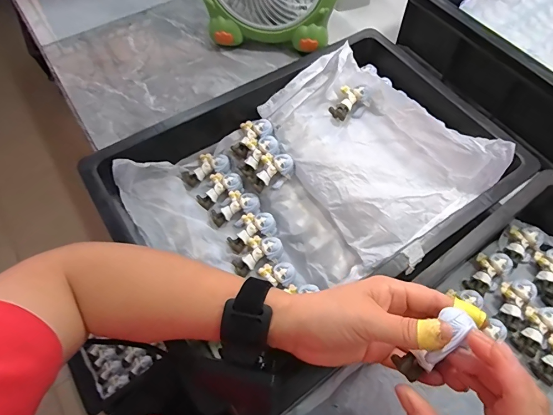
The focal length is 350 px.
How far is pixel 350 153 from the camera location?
1.432ft

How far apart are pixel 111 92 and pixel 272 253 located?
45.5cm

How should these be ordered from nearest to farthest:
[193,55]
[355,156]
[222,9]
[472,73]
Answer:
1. [355,156]
2. [472,73]
3. [222,9]
4. [193,55]

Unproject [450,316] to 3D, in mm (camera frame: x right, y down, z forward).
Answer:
(123, 77, 242)

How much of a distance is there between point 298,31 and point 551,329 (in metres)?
0.57

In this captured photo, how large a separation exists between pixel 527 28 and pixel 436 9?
18.4cm

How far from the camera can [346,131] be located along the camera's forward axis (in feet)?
1.51

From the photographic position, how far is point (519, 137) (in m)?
0.52

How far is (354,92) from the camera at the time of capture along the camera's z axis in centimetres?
48.2

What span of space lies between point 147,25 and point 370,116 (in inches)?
22.41

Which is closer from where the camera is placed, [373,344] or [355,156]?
[373,344]

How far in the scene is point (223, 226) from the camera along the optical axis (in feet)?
1.54

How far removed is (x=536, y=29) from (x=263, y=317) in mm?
665

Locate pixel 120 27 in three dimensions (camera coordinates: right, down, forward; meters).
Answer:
(-0.339, -0.392, 0.794)

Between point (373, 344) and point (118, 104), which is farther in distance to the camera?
point (118, 104)

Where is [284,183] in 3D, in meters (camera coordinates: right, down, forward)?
(0.011, -0.032, 0.469)

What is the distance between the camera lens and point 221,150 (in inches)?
20.21

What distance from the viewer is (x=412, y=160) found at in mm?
439

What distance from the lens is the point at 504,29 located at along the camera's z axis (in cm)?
56.2

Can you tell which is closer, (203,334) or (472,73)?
(203,334)

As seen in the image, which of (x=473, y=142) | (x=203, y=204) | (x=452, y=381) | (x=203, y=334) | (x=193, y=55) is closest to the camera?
(x=452, y=381)

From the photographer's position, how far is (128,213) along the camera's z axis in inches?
17.57

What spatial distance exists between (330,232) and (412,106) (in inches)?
7.04
